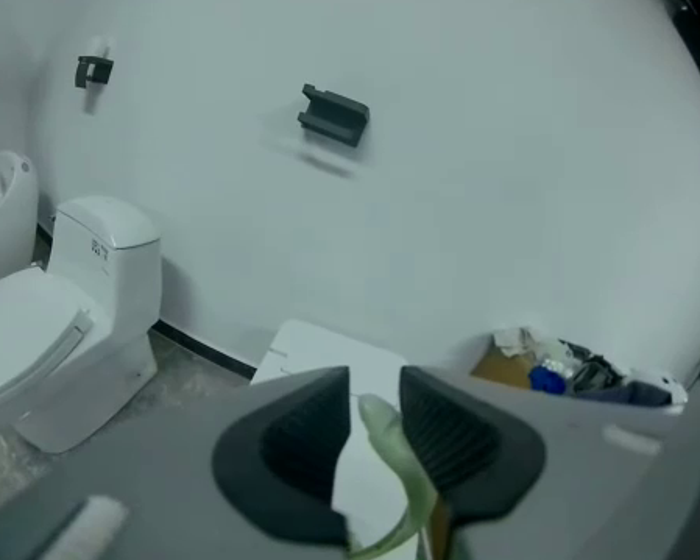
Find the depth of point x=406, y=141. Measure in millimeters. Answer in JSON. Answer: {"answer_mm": 567}
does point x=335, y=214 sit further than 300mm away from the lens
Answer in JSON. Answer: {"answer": true}
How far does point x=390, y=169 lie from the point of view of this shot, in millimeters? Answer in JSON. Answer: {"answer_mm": 606}
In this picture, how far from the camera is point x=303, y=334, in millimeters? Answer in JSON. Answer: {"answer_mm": 677}
